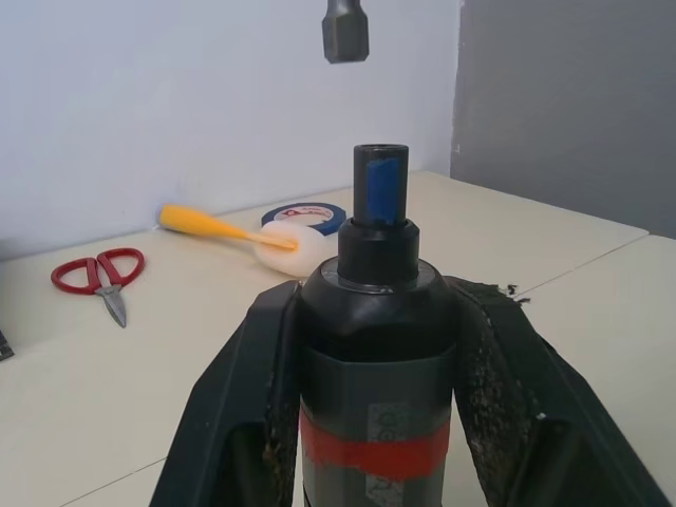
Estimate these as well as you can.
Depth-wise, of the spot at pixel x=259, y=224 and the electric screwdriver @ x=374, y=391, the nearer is the electric screwdriver @ x=374, y=391.
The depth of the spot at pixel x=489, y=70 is 71.9 centimeters.
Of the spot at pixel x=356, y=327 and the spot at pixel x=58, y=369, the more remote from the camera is the spot at pixel x=58, y=369.
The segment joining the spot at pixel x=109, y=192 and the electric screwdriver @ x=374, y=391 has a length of 55.8 centimeters.
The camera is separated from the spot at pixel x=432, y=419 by 8.4 centimeters.
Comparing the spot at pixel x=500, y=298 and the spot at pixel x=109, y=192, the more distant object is the spot at pixel x=109, y=192.
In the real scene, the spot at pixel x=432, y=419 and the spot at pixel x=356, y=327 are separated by 2.6 centimeters, point to point.
